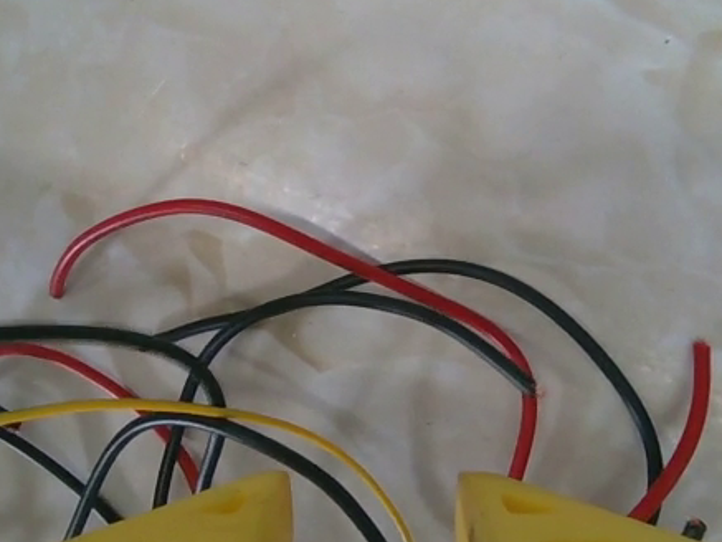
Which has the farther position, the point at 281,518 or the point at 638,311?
the point at 638,311

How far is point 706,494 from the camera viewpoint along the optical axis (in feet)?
0.443

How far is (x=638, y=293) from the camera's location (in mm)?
137

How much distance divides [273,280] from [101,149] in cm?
5.6

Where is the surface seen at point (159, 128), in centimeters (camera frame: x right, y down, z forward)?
(-4.9, -3.5, 15.9)

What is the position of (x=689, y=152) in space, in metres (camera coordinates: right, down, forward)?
(0.069, -0.025, 0.133)

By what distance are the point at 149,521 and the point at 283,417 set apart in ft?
0.261

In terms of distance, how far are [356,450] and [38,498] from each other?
87 millimetres

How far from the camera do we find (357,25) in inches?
5.81

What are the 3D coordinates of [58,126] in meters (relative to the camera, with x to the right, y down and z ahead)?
(-0.077, -0.037, 0.165)

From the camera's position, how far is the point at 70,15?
164 mm

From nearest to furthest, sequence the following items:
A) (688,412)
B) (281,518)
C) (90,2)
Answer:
1. (281,518)
2. (688,412)
3. (90,2)

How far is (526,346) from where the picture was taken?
14.2 cm

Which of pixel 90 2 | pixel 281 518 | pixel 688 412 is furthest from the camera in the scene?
pixel 90 2

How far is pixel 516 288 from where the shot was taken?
141 millimetres

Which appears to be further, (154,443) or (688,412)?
(154,443)

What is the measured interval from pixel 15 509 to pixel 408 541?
0.104 metres

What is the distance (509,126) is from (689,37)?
4.1cm

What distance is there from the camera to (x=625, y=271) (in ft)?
0.449

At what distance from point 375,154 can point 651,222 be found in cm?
6.1

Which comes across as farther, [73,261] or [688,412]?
[73,261]

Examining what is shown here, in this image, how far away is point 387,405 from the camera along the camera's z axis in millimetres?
149

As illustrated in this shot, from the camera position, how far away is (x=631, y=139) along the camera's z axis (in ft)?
0.445
